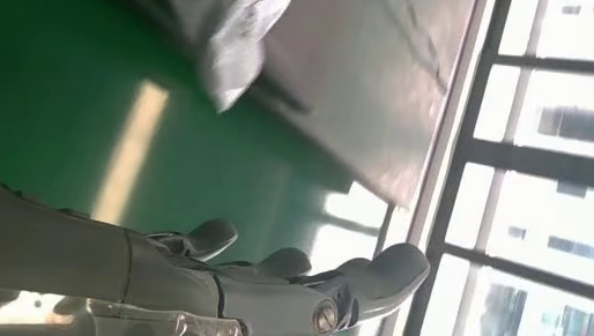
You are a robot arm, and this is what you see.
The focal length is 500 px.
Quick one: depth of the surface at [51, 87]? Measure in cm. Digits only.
31.1
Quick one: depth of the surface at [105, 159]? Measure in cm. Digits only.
35.7
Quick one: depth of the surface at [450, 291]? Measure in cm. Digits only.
288.4
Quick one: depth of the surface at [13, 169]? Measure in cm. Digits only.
30.5
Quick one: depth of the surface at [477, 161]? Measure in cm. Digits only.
303.2
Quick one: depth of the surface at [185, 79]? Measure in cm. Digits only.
39.9
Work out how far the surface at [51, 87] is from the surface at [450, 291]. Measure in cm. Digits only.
286.9
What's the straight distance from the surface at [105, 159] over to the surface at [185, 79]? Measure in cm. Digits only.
9.2
